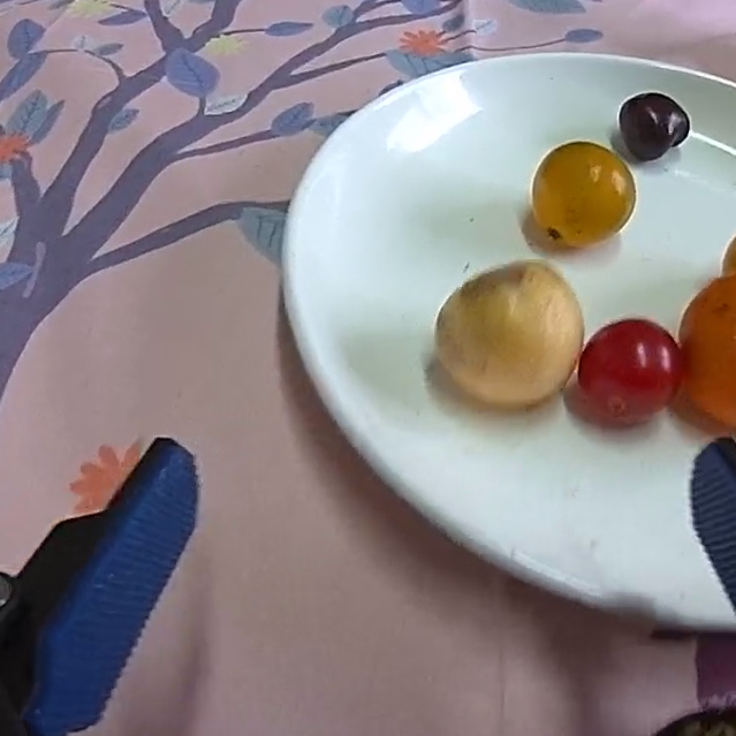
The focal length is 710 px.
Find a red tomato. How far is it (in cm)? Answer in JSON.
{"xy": [628, 374], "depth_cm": 18.7}
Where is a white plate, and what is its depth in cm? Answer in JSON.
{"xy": [410, 197], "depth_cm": 26.0}
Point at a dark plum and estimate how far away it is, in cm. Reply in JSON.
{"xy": [654, 124], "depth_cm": 29.0}
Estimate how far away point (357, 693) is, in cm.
14.7
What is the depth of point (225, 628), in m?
0.155
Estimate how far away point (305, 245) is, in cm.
20.7
